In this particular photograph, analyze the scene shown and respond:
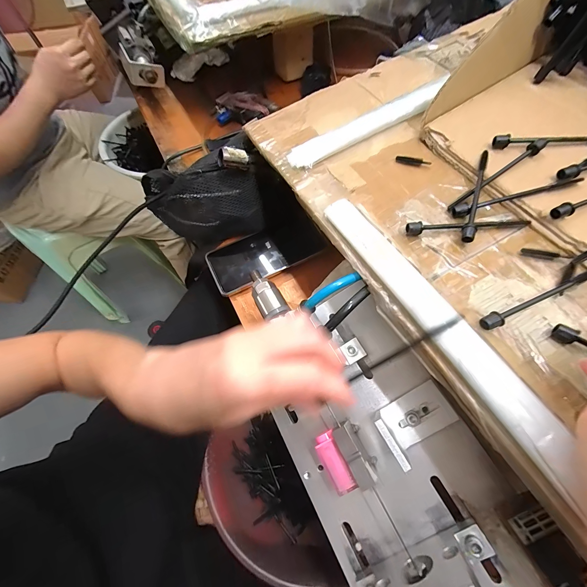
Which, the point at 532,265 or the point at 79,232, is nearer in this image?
the point at 532,265

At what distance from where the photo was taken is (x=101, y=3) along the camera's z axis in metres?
0.613

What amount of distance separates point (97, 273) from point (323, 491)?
57.68 inches

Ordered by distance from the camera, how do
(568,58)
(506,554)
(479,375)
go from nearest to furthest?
(479,375) < (506,554) < (568,58)

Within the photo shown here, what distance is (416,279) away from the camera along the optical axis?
21.0 cm

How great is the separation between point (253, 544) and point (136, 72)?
32.61 inches

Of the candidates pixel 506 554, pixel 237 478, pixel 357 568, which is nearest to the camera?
pixel 506 554

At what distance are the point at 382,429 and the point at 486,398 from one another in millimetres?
73

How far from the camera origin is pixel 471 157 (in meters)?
0.264

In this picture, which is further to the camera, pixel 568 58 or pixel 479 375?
pixel 568 58

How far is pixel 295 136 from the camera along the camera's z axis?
32.3 centimetres

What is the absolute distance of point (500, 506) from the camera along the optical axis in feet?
0.722

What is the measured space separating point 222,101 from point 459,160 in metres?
0.465

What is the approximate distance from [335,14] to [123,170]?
2.096 ft

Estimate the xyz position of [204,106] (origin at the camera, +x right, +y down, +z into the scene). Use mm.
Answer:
(-213, -447, 660)

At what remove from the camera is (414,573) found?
0.200 metres

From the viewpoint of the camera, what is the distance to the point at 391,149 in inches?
11.62

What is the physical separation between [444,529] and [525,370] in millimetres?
150

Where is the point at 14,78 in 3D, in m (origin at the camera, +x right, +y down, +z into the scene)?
(-0.552, -0.425, 0.547)

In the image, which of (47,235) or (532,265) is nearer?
(532,265)

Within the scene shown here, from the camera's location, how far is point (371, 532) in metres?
0.242

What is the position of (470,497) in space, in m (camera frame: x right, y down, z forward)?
(0.144, 0.166, 0.225)

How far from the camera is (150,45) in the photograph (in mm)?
539
